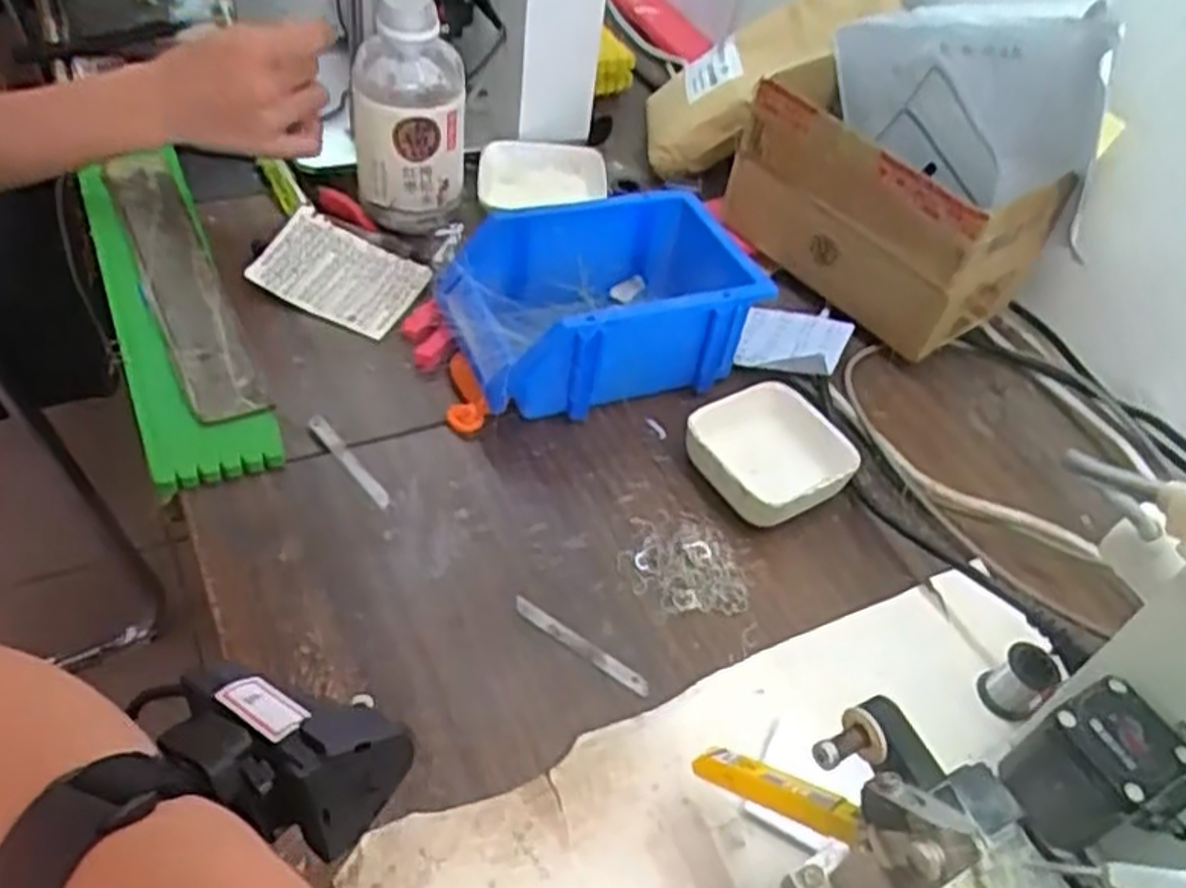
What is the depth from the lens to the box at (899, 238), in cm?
69.2
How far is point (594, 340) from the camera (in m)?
0.571
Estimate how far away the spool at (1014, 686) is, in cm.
47.3
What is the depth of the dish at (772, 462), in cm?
56.6
